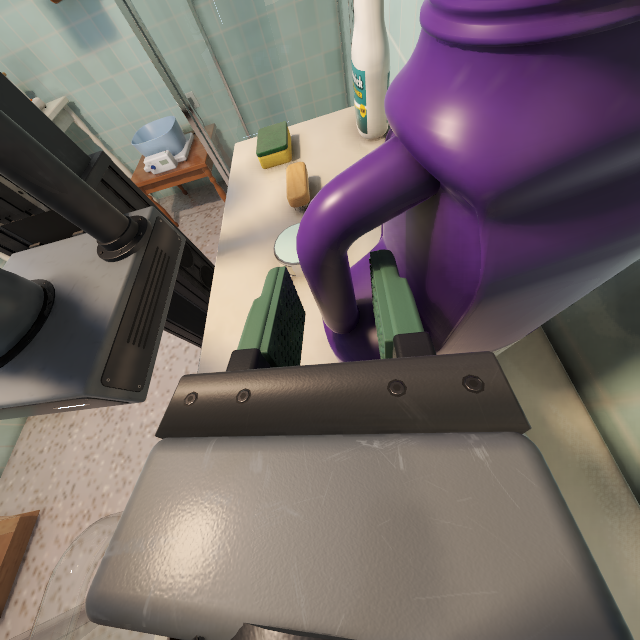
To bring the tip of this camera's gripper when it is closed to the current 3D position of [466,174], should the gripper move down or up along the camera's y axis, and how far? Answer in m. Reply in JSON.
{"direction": "up", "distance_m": 0.018}

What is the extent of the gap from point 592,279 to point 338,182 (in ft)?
0.342

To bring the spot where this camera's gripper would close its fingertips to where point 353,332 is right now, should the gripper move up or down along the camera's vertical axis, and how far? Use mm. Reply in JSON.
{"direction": "down", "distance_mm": 27}

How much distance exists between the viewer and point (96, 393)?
0.270m

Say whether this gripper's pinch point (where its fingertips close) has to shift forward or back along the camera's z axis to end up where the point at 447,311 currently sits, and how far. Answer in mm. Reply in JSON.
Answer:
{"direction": "back", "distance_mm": 27}

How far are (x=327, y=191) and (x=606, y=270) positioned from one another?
10.6cm

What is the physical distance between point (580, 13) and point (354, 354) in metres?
0.140

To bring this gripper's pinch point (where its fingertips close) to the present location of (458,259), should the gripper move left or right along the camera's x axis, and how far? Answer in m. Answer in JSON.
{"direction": "right", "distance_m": 0.040}

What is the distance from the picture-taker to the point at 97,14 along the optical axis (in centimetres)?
127.5

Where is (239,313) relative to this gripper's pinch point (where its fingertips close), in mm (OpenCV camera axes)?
(-125, 9, 213)

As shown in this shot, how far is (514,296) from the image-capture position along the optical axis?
3.36 inches

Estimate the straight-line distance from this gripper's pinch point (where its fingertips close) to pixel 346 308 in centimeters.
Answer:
1.5

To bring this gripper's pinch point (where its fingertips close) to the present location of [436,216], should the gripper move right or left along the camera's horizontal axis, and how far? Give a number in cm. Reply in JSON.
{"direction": "right", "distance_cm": 3.5}

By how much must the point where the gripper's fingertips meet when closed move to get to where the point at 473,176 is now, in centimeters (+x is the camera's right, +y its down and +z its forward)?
(3.1, -1.7, -7.1)

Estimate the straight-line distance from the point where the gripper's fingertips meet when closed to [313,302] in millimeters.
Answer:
193

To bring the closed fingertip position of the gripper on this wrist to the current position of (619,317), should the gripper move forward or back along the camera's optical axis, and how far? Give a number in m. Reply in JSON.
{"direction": "forward", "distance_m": 0.045}

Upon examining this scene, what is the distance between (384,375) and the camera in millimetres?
63

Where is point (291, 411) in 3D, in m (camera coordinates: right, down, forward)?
(-0.008, 0.024, 0.063)

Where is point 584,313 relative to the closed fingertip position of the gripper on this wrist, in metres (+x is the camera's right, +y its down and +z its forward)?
(0.219, 0.013, 0.072)

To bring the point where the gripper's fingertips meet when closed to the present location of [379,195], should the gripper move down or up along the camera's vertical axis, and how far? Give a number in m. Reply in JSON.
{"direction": "up", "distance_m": 0.023}
